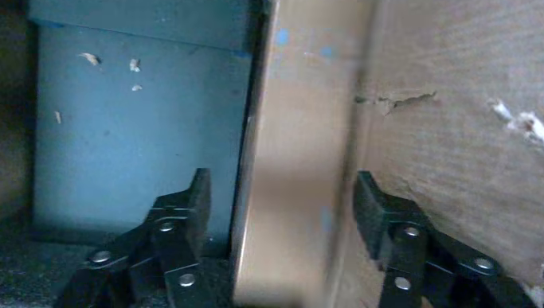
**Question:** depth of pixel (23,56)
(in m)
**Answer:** 0.302 meters.

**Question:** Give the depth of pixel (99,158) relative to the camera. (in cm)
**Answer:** 33.2 centimeters.

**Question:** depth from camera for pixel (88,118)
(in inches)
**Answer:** 12.7 inches.

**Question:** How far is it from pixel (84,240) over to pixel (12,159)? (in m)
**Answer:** 0.101 meters.

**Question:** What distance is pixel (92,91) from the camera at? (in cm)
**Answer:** 31.8 centimeters.

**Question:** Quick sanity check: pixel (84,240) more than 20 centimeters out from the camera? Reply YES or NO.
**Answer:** YES.

